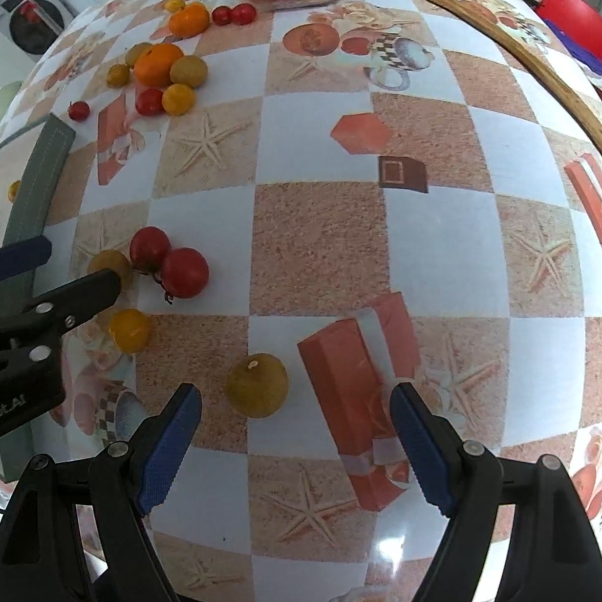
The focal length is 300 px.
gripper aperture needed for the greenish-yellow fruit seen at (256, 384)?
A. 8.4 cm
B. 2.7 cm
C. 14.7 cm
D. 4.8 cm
B
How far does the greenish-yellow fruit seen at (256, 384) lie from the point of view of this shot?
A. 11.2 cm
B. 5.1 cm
A
